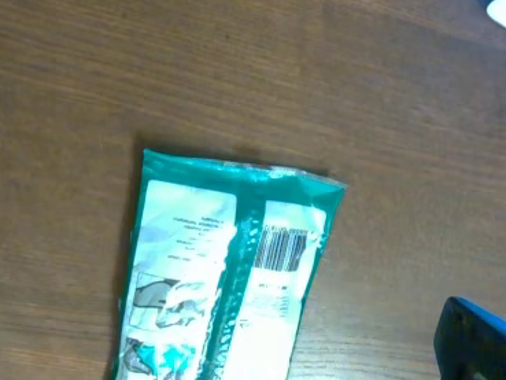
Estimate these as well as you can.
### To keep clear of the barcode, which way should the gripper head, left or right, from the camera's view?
left

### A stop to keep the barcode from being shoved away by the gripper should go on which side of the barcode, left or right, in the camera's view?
right

